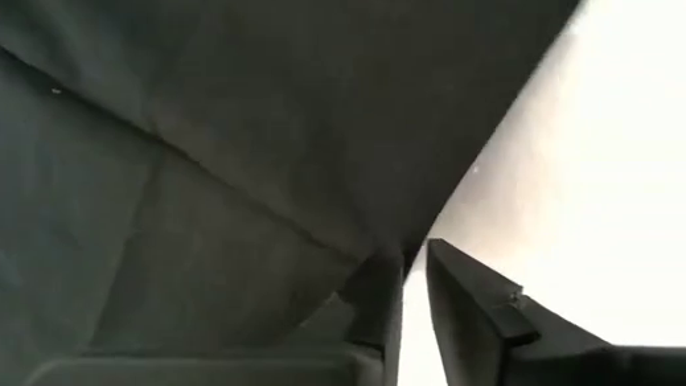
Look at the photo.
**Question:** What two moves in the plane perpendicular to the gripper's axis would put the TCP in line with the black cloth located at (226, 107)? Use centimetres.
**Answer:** 6.1 cm left, 3.2 cm up

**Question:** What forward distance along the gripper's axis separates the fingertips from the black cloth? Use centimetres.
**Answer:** 5.4 cm

